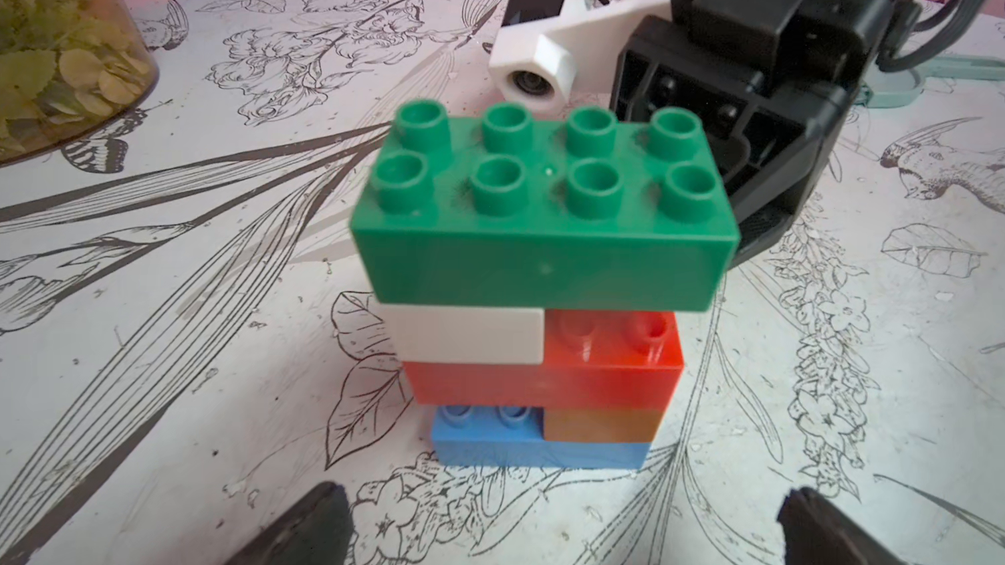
width of the green brick at x=511, y=209 - 34 millimetres
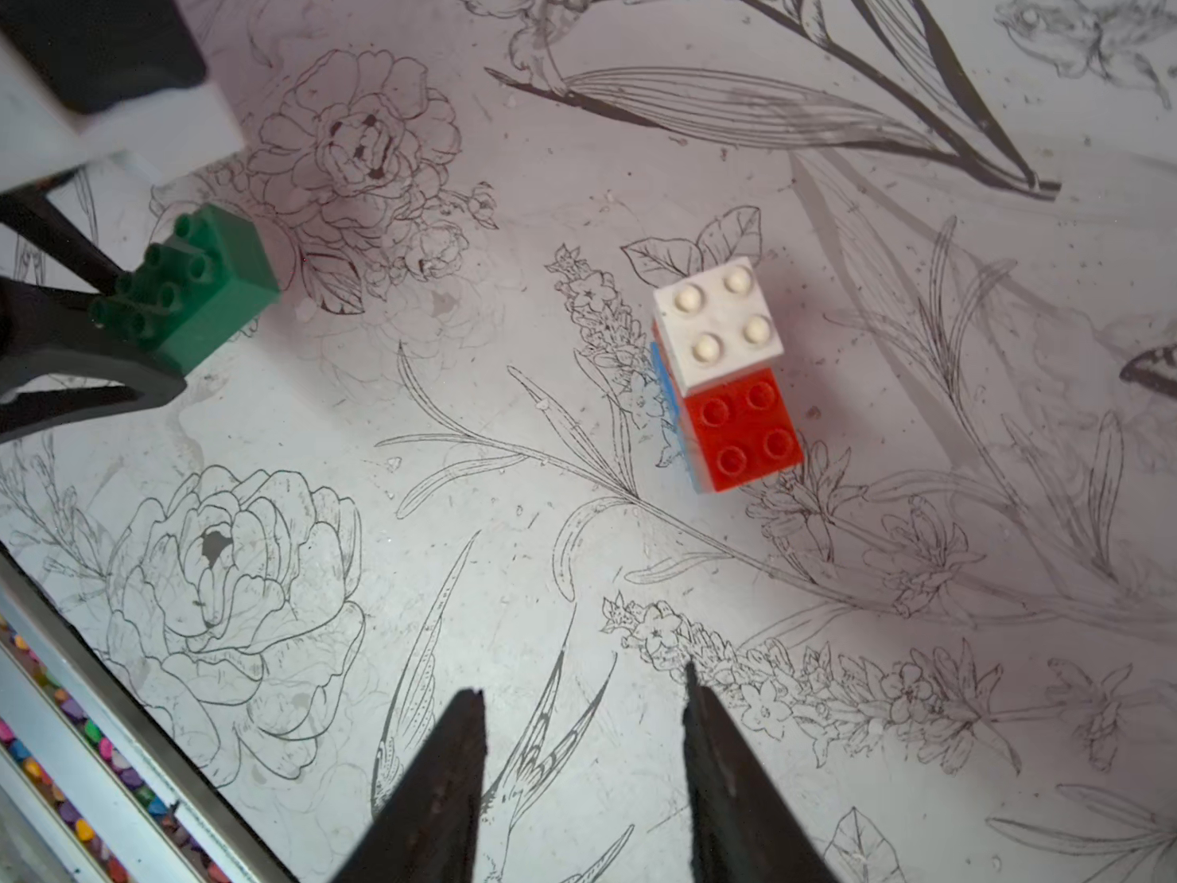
width of the white square brick at x=720, y=340 - 34 millimetres
